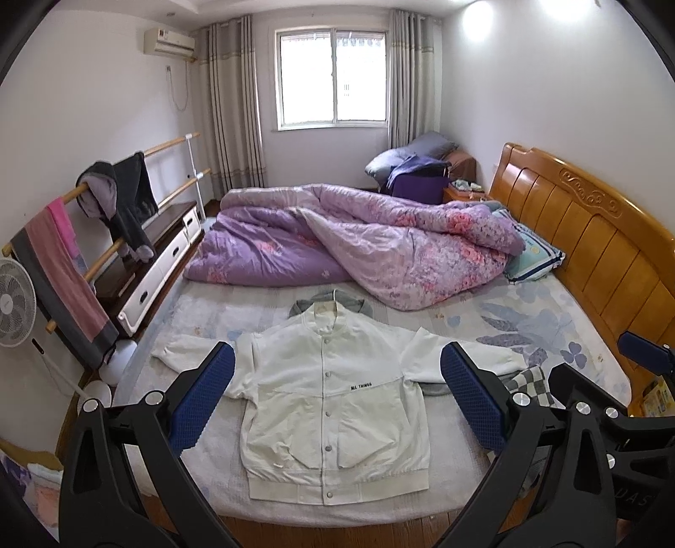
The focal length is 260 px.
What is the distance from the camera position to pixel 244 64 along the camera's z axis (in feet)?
7.176

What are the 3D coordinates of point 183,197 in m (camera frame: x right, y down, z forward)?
(-1.618, -0.803, 2.338)

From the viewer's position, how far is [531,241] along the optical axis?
3.759ft

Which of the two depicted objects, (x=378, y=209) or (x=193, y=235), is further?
(x=193, y=235)

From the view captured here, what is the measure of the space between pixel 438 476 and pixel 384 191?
8.114 feet

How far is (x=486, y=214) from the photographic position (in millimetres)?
999

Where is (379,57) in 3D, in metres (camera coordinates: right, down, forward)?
(0.554, -2.698, 2.376)

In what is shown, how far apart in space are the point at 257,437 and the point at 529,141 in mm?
2251

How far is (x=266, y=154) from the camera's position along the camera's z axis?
2.984m

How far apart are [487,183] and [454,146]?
0.629m

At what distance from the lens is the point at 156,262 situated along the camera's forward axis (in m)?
1.621

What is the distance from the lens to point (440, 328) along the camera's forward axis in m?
0.882

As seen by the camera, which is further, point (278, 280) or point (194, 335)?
point (278, 280)

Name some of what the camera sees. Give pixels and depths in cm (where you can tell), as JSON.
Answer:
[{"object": "grey garment", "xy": [303, 306], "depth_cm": 96.0}, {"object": "clothes rail", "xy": [108, 256]}, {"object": "fan", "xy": [13, 304]}, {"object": "white snap-button jacket", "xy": [329, 396], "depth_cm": 67.4}, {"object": "wooden headboard", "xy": [591, 245]}, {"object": "purple floral quilt", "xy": [350, 240], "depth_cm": 108.0}]

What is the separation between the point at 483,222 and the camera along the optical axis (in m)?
0.980

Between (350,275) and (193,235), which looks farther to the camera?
(193,235)

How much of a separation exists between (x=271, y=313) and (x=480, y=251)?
906mm

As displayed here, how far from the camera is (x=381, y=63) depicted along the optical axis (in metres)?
2.430
